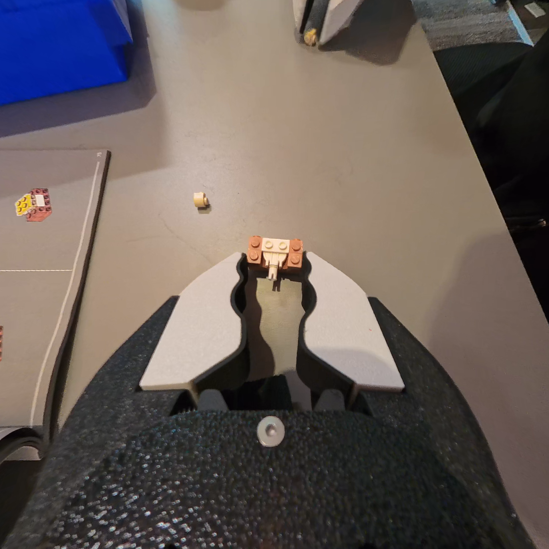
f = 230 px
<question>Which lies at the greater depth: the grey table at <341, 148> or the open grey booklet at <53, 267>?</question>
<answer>the grey table</answer>
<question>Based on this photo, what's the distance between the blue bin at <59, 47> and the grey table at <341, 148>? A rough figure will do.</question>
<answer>roughly 21 cm</answer>
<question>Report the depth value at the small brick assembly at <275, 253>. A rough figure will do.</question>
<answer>roughly 13 cm</answer>
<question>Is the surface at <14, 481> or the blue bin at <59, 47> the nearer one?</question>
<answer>the surface at <14, 481></answer>
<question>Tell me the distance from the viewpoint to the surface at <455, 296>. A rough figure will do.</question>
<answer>roughly 15 cm</answer>
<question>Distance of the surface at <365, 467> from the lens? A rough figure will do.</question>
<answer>roughly 4 cm</answer>
